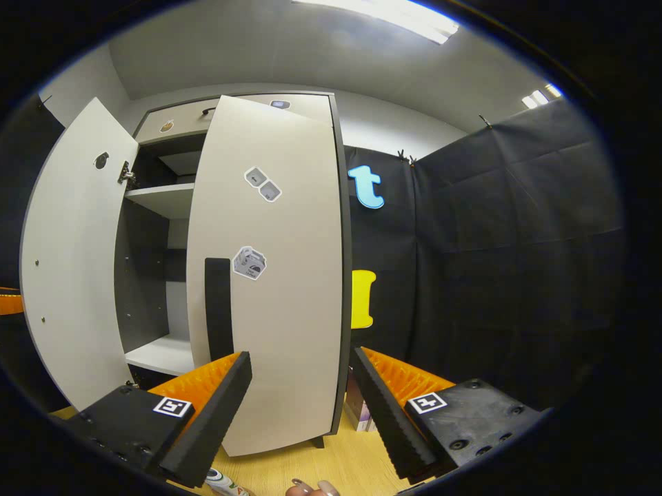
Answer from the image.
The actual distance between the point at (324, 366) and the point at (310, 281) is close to 18.1 cm.
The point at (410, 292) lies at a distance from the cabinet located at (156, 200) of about 114.7 cm.
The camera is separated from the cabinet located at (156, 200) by 40.3 cm.
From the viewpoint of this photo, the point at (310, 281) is 35.0 cm away.
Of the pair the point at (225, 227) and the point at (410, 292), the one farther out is the point at (410, 292).
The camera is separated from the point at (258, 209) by 32.9 cm.
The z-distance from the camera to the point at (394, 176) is 117.1 cm.
